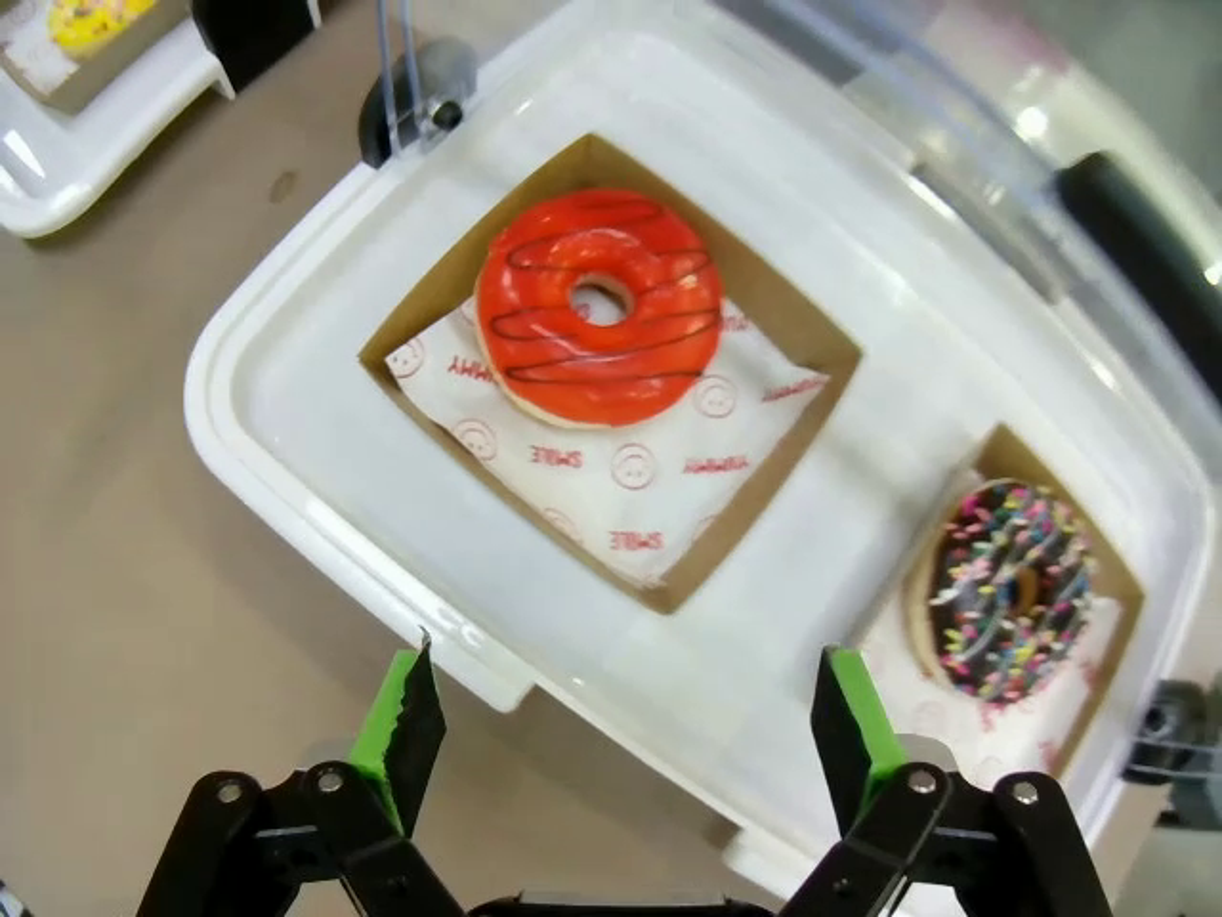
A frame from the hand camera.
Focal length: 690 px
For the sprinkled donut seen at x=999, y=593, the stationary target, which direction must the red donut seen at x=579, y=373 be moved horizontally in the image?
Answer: Right
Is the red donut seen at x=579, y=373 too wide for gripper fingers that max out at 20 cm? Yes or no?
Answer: No
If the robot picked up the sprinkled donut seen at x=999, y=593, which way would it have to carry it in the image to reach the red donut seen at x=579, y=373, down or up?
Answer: Up
